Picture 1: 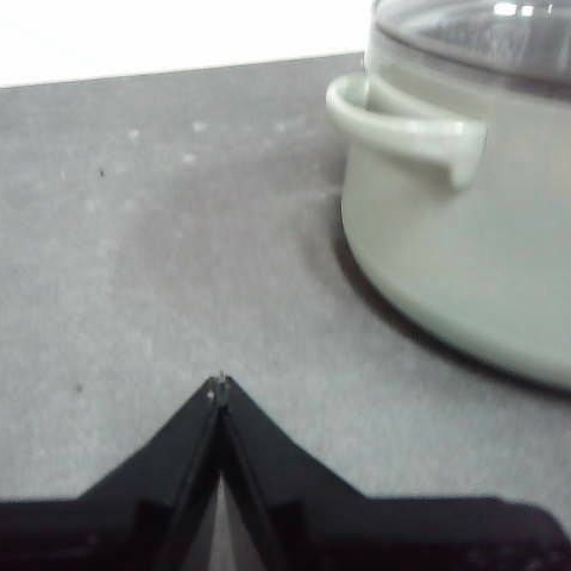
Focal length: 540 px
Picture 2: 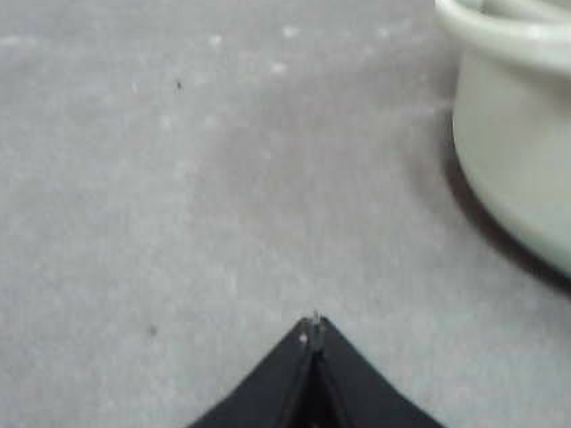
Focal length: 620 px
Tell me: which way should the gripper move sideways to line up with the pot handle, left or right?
right
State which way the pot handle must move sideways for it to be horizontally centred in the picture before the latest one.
left
